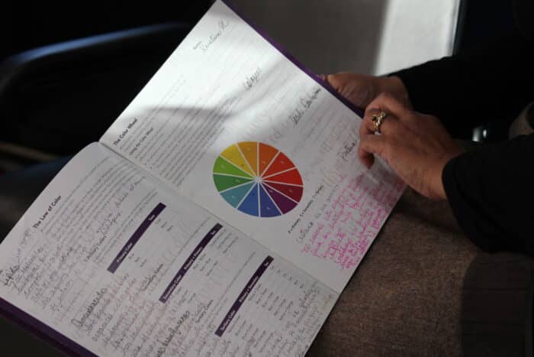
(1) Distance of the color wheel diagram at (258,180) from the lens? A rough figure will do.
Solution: 91 centimeters
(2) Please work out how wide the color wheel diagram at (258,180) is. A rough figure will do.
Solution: 9 centimeters
